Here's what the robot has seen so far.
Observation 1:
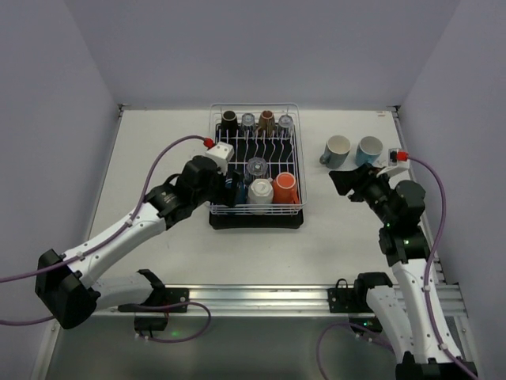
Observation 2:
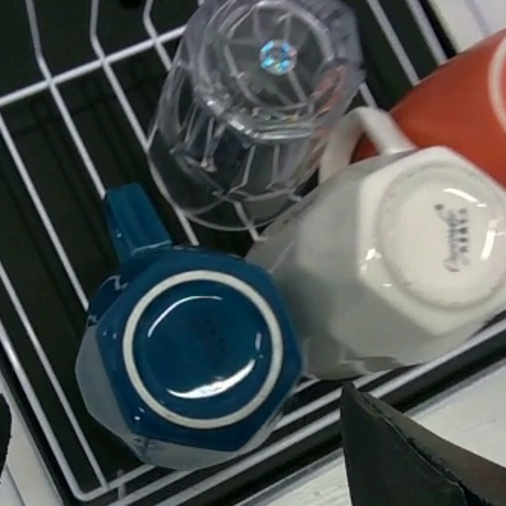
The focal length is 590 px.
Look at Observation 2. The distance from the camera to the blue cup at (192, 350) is 17.3cm.
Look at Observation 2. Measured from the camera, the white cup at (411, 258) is 18.6cm away.
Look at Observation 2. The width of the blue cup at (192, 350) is 7.0cm.
